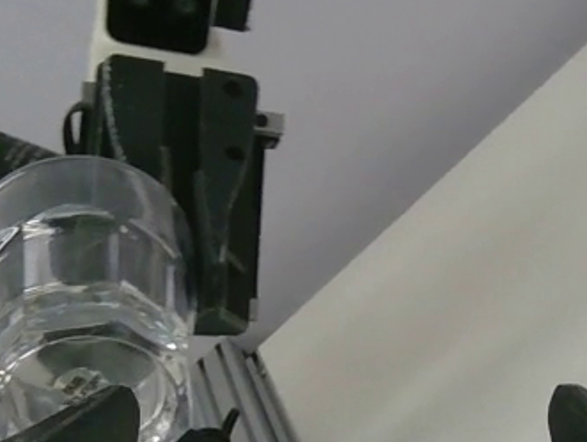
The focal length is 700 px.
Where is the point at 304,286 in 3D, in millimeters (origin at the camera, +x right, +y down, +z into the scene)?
(14, 83, 872)

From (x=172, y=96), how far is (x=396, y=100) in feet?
1.850

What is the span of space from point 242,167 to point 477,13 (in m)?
0.632

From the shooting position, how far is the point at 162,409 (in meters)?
0.155

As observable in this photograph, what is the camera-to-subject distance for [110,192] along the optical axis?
0.186 metres

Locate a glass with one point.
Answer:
(77, 300)

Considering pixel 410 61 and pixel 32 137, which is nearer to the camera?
pixel 32 137

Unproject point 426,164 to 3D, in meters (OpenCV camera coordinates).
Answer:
(0.163, -0.068, 0.853)

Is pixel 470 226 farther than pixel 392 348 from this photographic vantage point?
Yes

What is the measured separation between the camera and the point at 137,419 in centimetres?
15.0

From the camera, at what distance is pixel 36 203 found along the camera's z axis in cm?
17.9

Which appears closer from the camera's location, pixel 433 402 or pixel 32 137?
pixel 433 402

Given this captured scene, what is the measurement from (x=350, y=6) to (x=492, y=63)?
19.0cm

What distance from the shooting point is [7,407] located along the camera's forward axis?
0.145 meters

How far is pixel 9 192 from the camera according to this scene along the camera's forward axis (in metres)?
0.185

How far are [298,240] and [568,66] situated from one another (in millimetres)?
367

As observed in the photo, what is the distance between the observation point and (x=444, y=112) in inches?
32.88

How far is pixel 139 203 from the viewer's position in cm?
18.9
